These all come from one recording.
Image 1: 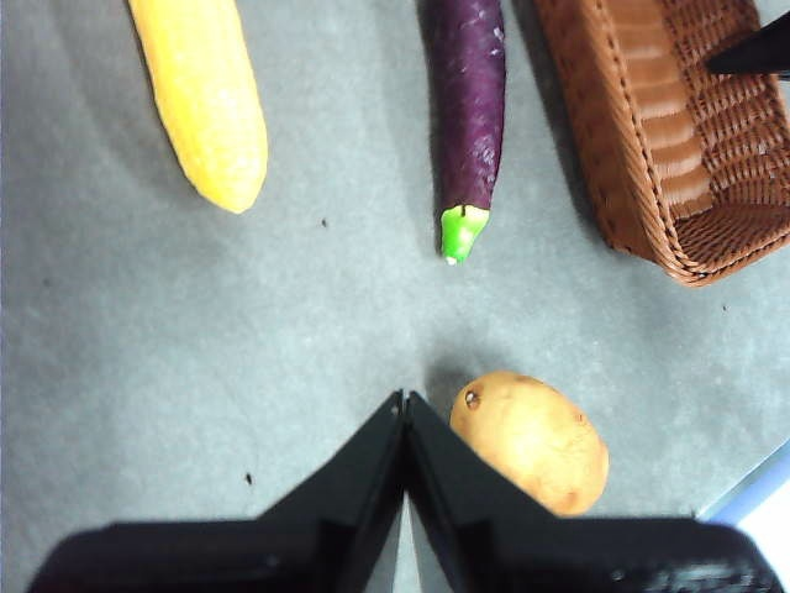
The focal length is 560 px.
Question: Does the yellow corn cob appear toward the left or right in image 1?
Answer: left

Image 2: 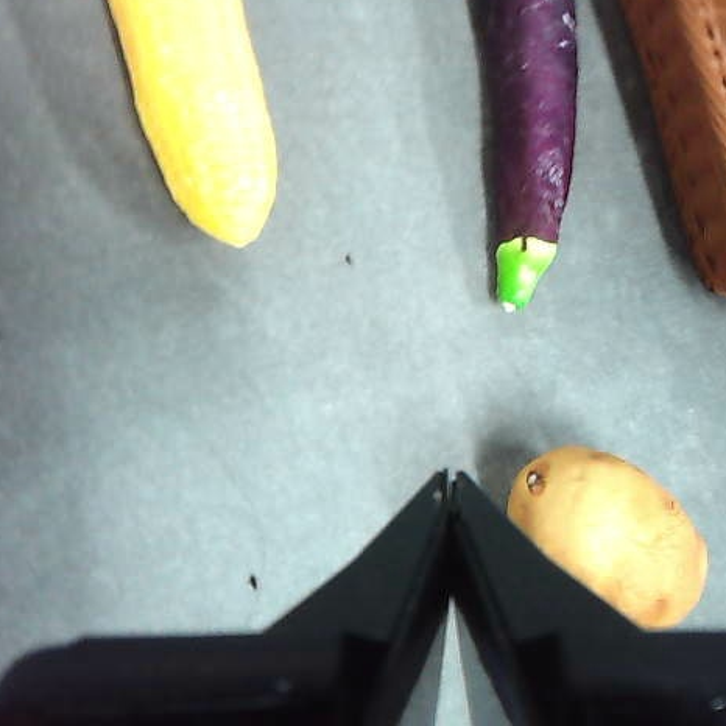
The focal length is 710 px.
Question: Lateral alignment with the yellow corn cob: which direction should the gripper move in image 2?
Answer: left

